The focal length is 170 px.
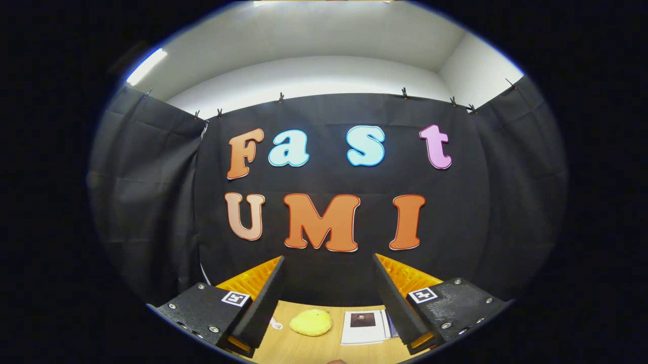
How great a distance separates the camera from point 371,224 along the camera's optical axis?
767mm

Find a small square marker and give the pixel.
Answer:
[235,298]

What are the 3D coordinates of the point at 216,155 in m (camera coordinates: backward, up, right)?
(-1.001, 0.275, -0.815)

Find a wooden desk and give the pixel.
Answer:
[298, 348]

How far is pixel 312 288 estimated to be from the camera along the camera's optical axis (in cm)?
75.9

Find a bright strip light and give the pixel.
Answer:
(147, 65)

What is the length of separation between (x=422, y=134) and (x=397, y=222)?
1.894 ft

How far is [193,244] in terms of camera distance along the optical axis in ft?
2.899

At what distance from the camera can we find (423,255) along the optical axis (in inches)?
27.59

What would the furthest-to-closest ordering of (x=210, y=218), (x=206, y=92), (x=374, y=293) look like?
1. (x=206, y=92)
2. (x=210, y=218)
3. (x=374, y=293)

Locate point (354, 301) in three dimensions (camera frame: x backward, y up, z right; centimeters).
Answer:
(-70.0, -71.0, 14.2)

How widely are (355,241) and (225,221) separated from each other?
2.698 ft

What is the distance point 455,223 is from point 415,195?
32.0cm

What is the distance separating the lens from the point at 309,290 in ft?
2.485

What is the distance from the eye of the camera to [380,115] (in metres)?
0.836

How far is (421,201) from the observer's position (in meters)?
0.740

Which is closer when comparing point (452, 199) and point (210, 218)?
point (452, 199)

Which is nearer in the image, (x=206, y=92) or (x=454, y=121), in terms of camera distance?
(x=454, y=121)

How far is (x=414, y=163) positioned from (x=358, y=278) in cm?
74.6

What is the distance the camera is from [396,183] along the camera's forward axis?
0.775 m
